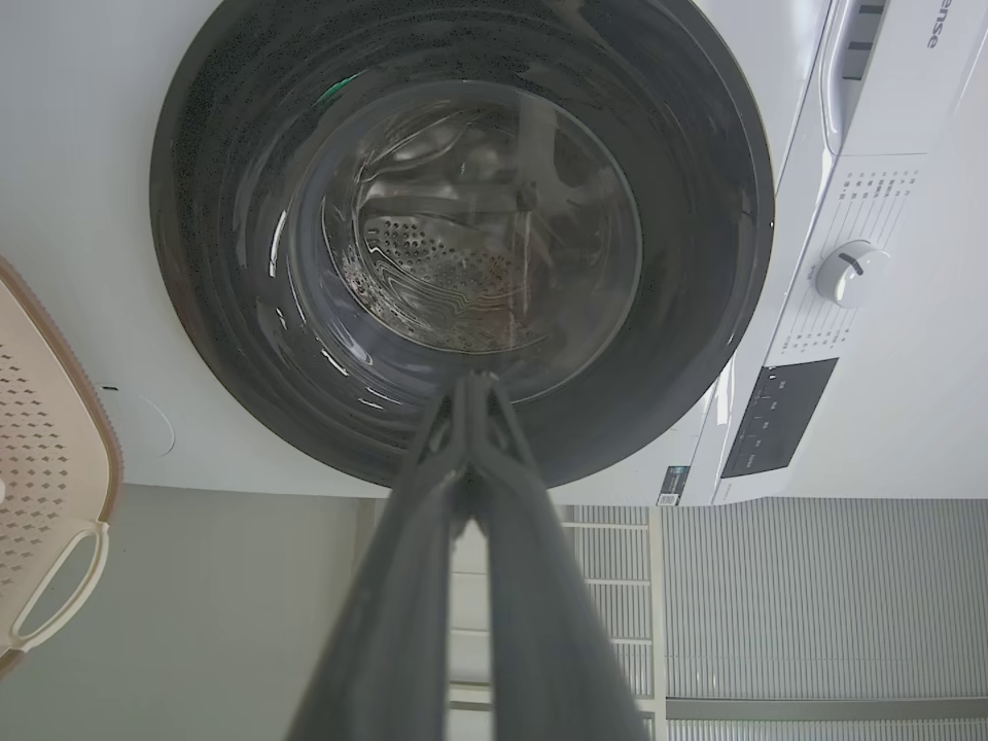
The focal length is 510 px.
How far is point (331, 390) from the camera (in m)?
0.500
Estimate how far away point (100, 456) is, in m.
0.476
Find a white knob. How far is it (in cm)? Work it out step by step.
Position in the image: (855, 269)
Edge pixels: (835, 303), (869, 244)
Size in pixels = sqrt((869 - 835)**2 + (303 - 244)**2) = 68 px
Real size ~ 5.5 cm
Distance = focal length * real size / size in pixels = 510 * 5.5 / 68 = 41.2 cm
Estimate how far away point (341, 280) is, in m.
0.513
